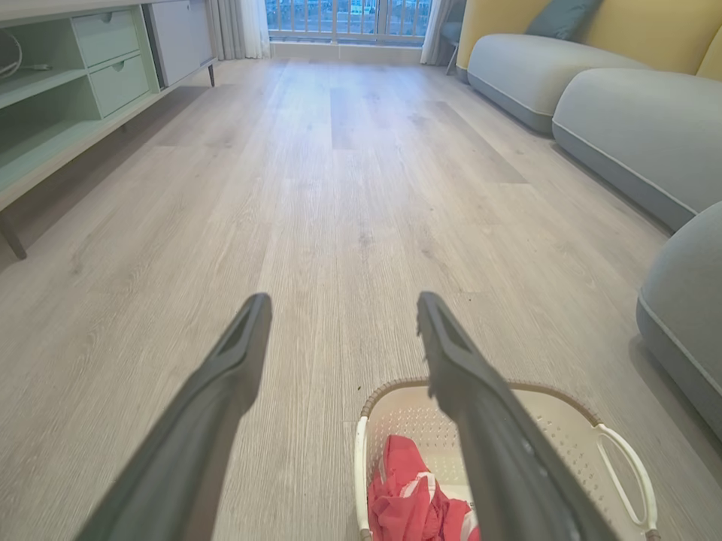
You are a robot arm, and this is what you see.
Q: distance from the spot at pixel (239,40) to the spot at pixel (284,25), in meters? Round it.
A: Approx. 0.5 metres.
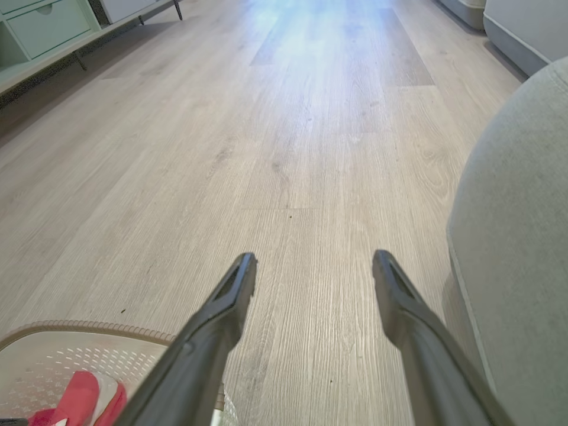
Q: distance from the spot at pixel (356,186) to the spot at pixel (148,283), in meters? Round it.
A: Approx. 0.5 metres.
